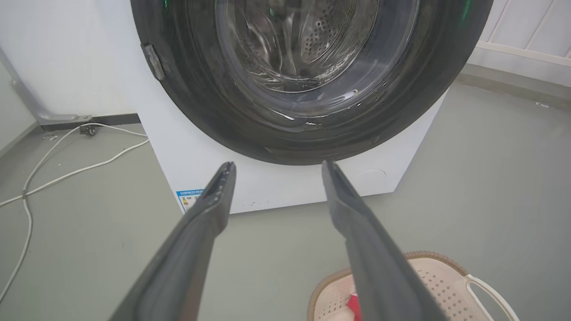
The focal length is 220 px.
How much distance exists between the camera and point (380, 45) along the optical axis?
15.23 inches

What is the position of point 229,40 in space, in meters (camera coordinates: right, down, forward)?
(-0.086, -0.181, 0.340)

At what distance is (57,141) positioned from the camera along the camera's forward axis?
3.065 ft

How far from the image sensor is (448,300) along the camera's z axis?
1.304 feet

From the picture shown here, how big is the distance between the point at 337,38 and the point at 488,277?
0.67 metres

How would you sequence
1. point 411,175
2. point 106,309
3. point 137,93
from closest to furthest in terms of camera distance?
1. point 137,93
2. point 106,309
3. point 411,175

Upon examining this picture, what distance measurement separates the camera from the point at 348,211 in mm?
75

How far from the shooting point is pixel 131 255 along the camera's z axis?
55.3 cm

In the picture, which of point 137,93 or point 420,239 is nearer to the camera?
point 137,93

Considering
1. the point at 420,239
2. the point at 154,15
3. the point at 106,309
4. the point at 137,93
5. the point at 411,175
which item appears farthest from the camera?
the point at 411,175

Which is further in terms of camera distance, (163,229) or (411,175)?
(411,175)

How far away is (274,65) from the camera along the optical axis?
410 mm

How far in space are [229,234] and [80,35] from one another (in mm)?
922

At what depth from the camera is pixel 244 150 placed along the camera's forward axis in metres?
0.42

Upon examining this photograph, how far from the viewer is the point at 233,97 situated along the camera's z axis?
1.214ft

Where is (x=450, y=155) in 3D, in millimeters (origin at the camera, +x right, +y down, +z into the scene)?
(669, 5, 859)

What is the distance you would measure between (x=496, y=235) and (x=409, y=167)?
0.32 metres

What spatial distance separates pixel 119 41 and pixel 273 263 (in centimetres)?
54.1

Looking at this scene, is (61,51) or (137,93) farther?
(61,51)

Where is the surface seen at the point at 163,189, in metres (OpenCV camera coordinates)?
(-0.407, 0.118, 0.726)

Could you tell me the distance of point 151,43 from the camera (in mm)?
288

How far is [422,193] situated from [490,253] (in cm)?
23.3

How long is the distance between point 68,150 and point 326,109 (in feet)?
3.65
